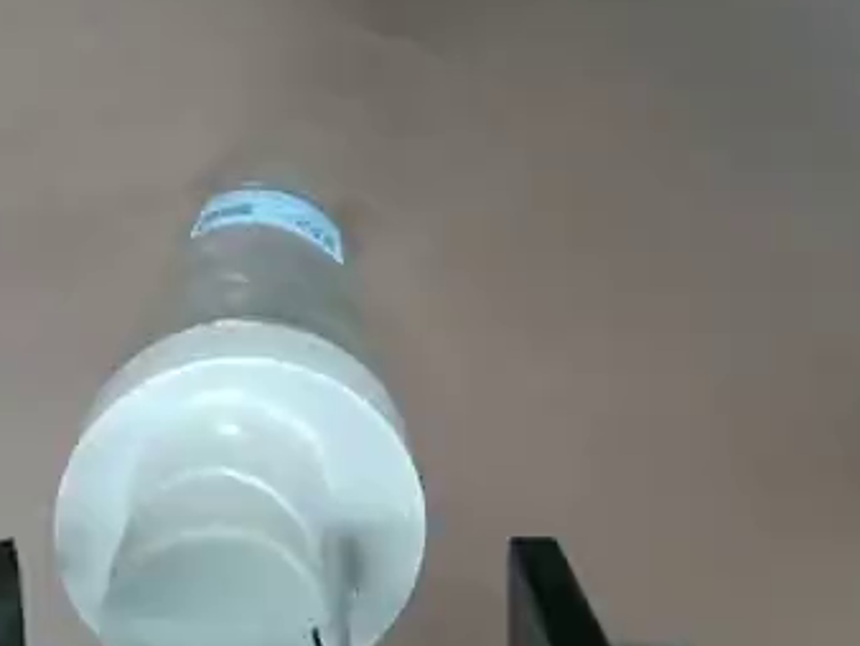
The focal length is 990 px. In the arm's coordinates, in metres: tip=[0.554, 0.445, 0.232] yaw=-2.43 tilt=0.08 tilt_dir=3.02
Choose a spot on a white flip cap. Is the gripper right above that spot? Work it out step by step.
White flip cap: pixel (242, 537)
Where the gripper would land: (272, 560)
Error right in the image ≈ -0.002 m
Error up in the image ≈ 0.022 m
Image right, in the arm's axes = (cos(yaw), sin(yaw)) = (cos(-2.43), sin(-2.43)) = (-0.757, -0.653)
Image up, in the arm's axes = (-sin(yaw), cos(yaw)) = (0.653, -0.757)
Move = error right * image right + error up * image up = -0.002 * (-0.757, -0.653) + 0.022 * (0.653, -0.757) = (0.016, -0.015) m
Target = tip + move = (0.554, 0.445) + (0.016, -0.015) = (0.570, 0.430) m
Length of the move = sqrt(0.016^2 + (-0.015)^2) = 0.022 m
Lined up (within 0.02 m)? 0.022 >= 0.02, so no
